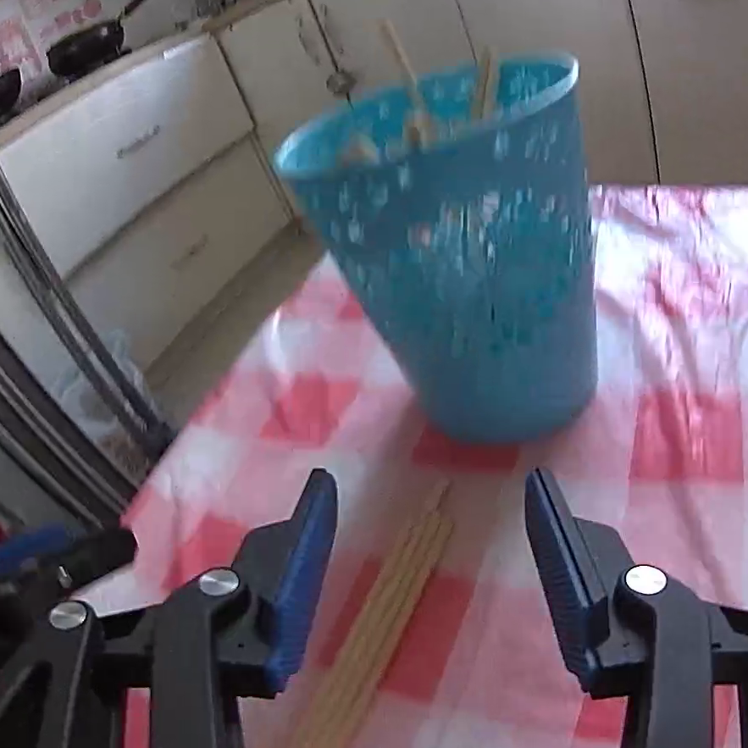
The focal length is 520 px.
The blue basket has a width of 4.0 inches.
